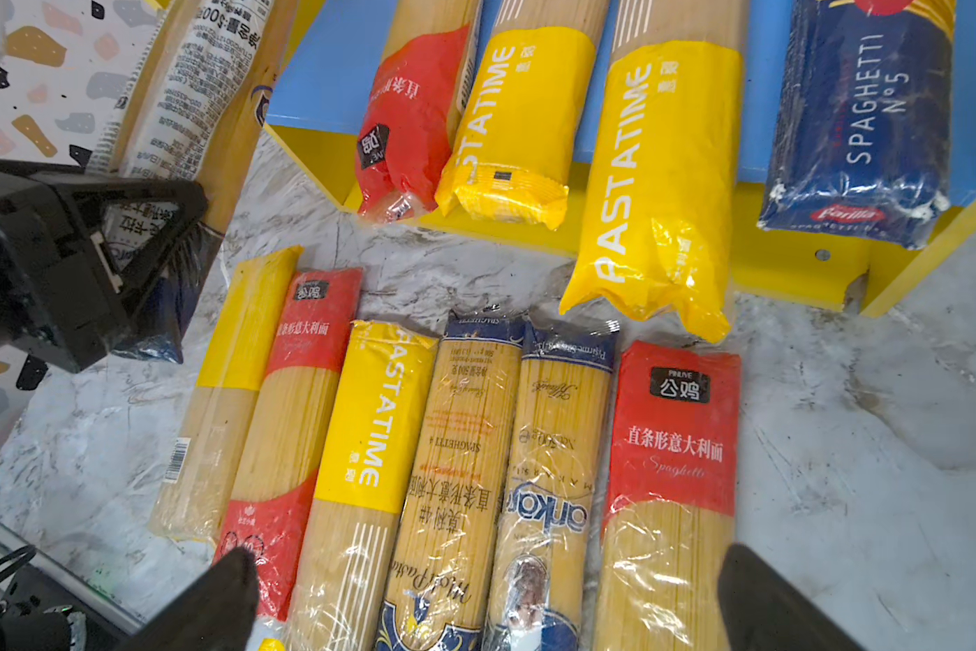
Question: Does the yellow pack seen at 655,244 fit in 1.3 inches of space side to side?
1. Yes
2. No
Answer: 2

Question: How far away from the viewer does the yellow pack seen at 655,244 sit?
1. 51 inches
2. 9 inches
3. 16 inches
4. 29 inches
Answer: 2

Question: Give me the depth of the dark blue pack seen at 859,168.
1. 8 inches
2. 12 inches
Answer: 1

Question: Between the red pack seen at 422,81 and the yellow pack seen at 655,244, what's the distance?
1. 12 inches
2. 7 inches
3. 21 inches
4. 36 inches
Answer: 2

